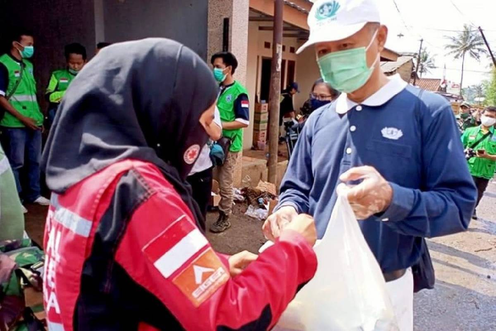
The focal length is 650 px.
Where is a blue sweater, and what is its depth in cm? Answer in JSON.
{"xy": [397, 161], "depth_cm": 149.4}
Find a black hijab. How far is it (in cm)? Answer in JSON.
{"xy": [133, 114], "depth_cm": 123.5}
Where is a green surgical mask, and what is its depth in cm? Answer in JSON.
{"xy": [347, 68], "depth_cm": 155.1}
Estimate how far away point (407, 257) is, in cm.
152.9
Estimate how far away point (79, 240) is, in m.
1.221
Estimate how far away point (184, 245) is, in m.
1.208
